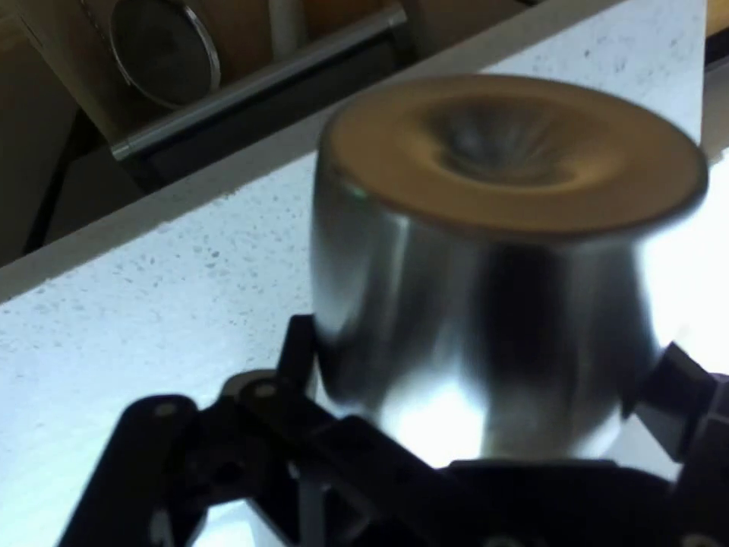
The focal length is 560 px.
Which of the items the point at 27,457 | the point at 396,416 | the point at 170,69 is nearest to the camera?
the point at 396,416

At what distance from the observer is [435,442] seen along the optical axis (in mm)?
120

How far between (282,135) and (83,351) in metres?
0.146

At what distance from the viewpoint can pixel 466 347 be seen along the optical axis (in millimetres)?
107

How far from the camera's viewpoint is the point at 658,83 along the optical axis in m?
0.275

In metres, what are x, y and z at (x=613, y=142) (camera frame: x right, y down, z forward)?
(0.054, -0.029, 0.122)

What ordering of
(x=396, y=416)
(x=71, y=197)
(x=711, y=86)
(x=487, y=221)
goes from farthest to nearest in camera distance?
(x=711, y=86) → (x=71, y=197) → (x=396, y=416) → (x=487, y=221)

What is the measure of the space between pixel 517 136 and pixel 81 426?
28.6 centimetres

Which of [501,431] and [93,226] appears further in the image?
[93,226]

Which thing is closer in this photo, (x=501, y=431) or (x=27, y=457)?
(x=501, y=431)

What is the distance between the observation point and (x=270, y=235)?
0.266 meters

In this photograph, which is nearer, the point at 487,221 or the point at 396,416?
the point at 487,221

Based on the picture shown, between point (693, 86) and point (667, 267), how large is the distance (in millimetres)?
227

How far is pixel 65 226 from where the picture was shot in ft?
1.079

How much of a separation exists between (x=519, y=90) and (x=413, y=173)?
4.7cm

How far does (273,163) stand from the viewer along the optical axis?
0.829 feet

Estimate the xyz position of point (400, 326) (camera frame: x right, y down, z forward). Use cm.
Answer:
(0.7, 1.1, 11.1)

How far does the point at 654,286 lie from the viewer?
10.6cm

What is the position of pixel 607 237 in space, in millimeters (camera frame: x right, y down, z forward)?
(42, -6, 97)

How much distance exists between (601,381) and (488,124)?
0.062 m

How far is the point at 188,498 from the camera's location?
10.9 centimetres

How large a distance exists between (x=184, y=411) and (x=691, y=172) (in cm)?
10.9

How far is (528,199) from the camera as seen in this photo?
105 mm
